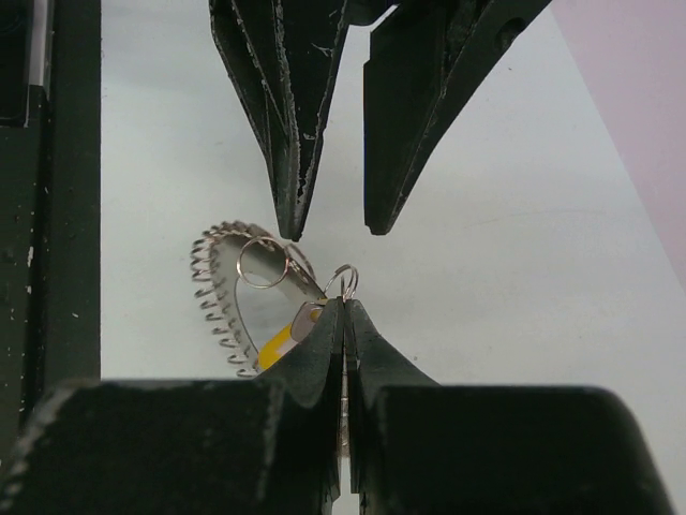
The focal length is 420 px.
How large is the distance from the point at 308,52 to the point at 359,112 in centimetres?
37.5

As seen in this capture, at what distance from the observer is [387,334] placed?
0.38 metres

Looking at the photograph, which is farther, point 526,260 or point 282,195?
point 526,260

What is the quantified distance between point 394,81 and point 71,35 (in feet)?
1.28

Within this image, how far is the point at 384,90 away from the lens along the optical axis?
0.464ft

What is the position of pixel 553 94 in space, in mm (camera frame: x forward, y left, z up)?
(639, -316, 254)

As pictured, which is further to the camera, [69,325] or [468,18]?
[69,325]

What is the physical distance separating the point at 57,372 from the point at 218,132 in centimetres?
23.9

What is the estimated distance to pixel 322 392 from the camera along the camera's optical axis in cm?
7.1

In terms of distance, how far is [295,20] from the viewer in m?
0.11

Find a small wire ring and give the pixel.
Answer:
[241, 264]

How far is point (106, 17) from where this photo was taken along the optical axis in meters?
0.40

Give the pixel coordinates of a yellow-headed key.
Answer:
[276, 346]

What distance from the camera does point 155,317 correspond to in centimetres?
31.3

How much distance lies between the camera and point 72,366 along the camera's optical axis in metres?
0.28

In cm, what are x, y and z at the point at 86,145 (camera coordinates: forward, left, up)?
(34.6, 21.8, 9.6)

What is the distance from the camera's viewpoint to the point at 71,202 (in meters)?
0.33

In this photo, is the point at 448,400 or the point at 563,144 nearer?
the point at 448,400

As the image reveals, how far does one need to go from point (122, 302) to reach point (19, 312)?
6.1 centimetres
